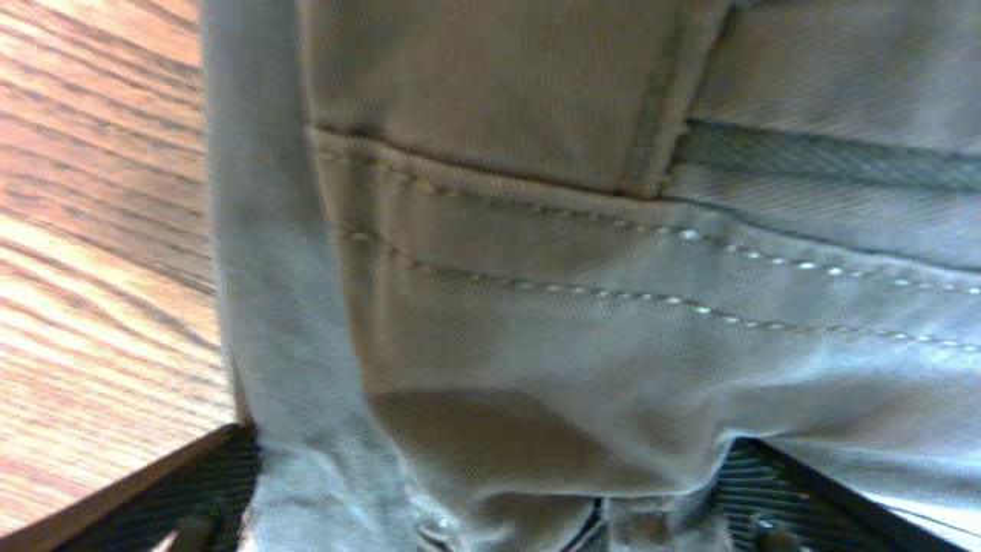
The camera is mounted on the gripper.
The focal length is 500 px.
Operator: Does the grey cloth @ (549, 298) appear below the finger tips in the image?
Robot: No.
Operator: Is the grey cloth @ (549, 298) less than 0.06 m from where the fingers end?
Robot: Yes.
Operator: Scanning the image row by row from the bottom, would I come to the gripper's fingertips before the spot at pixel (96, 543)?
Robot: No.
